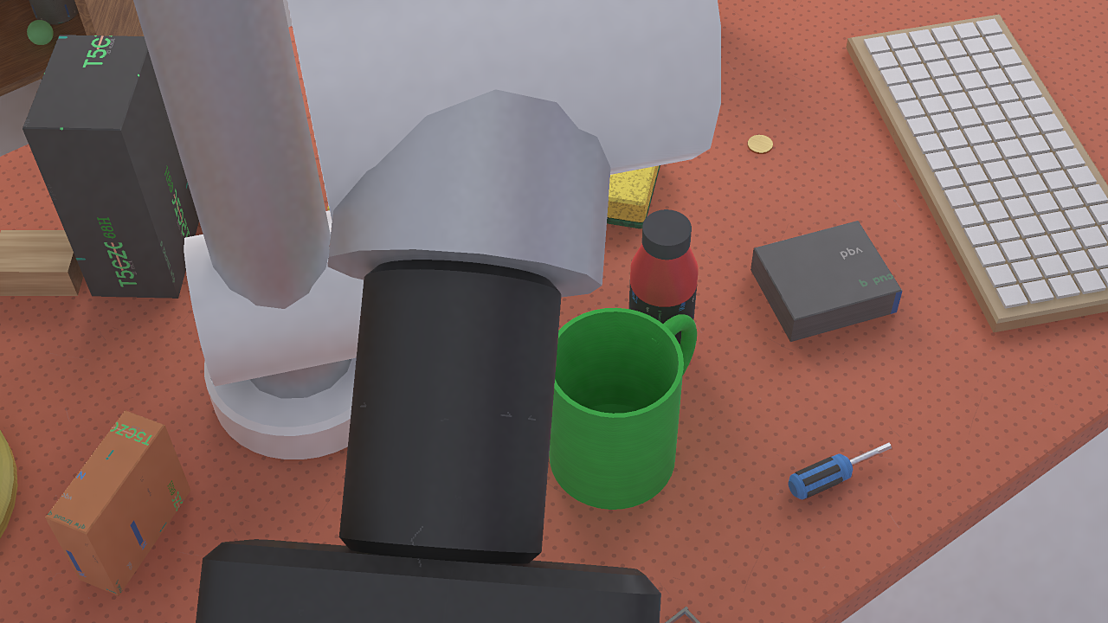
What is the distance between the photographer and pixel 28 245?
102.0 cm

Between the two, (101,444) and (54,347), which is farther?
(54,347)

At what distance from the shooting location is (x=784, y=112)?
44.50 inches

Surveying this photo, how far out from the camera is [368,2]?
339mm

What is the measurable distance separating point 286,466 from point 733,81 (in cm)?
47.8

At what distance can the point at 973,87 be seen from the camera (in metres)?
1.12

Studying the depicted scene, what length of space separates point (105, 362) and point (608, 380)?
0.34 meters

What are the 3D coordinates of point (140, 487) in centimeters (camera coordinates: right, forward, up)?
(-24.5, 85.8, -10.4)

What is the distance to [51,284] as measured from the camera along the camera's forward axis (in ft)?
3.33

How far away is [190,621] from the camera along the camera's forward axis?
86.3 cm

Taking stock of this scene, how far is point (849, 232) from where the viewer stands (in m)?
1.02

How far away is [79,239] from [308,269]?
0.22 metres

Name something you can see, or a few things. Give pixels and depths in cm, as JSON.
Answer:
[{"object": "box", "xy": [112, 166], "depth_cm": 91.8}]

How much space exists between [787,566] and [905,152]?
36.5 cm

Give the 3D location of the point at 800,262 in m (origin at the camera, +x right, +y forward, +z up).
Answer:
(0.170, 1.000, 0.034)

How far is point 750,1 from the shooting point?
1215 millimetres

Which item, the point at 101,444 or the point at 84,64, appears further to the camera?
the point at 84,64

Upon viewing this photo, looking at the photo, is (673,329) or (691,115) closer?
(691,115)
